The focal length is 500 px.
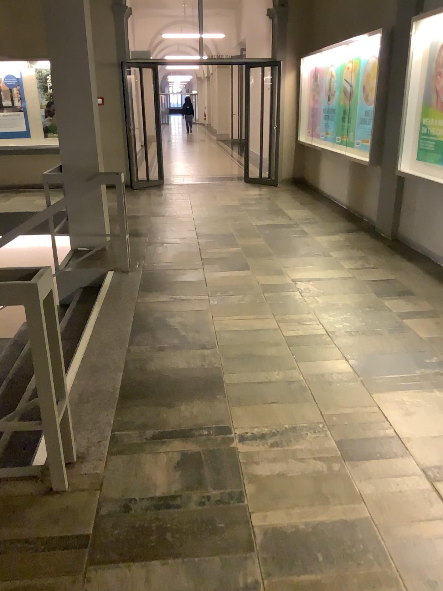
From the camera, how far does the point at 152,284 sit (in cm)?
429

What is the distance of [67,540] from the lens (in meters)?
1.80

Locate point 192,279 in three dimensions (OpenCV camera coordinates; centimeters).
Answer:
(-26, -14, 439)

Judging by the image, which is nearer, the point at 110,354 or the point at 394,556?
the point at 394,556

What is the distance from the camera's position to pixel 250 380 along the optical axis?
283 cm

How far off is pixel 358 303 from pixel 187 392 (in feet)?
5.79

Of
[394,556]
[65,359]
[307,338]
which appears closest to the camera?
[394,556]

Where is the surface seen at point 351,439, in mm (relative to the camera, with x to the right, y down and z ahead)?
(605, 667, 2329)

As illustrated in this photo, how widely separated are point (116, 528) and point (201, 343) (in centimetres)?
154

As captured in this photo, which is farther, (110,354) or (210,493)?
(110,354)

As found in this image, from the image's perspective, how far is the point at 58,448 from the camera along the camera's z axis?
202 centimetres

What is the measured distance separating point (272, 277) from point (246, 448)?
2.34 meters

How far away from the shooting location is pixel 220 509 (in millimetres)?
1940

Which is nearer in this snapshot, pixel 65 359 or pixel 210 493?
pixel 210 493

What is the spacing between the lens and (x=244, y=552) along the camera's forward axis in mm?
1755

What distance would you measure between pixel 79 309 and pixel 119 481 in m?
2.02

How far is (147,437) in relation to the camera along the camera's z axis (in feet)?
7.75

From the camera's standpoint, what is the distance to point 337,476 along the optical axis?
2099mm

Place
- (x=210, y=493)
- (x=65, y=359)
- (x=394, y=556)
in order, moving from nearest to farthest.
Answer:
1. (x=394, y=556)
2. (x=210, y=493)
3. (x=65, y=359)

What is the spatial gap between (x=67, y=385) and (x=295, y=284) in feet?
7.30

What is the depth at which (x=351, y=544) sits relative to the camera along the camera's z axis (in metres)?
1.77

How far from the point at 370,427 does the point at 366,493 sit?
17.8 inches

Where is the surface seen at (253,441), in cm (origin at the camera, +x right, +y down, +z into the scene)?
(15, 68, 232)
